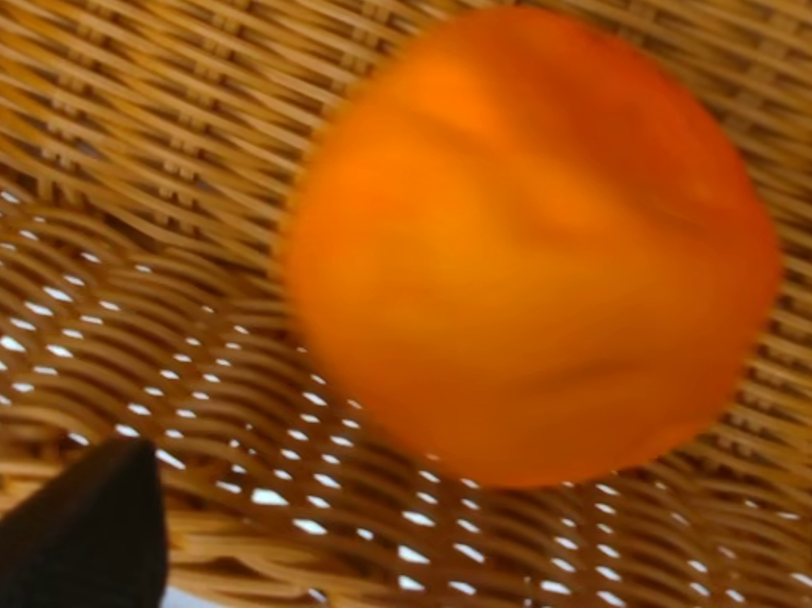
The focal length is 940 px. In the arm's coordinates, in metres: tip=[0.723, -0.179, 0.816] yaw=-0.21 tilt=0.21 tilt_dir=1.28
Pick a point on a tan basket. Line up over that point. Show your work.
Tan basket: at (169, 16)
Going straight down, the gripper lands at: (468, 309)
Offset right in the image ≈ -0.062 m
Offset up in the image ≈ 0.062 m
Image right, in the arm's axes = (cos(yaw), sin(yaw)) = (cos(-0.21), sin(-0.21)) = (0.978, -0.208)
Image up, in the arm's axes = (-sin(yaw), cos(yaw)) = (0.208, 0.978)
Move = offset right × image right + offset up × image up = -0.062 × (0.978, -0.208) + 0.062 × (0.208, 0.978) = (-0.048, 0.074) m
Goal = tip + move = (0.723, -0.179) + (-0.048, 0.074) = (0.675, -0.105) m
Distance to move = √((-0.048)² + 0.074²) = 0.088 m
Already lined up (within 0.02 m)? 0.088 ≥ 0.02, so no
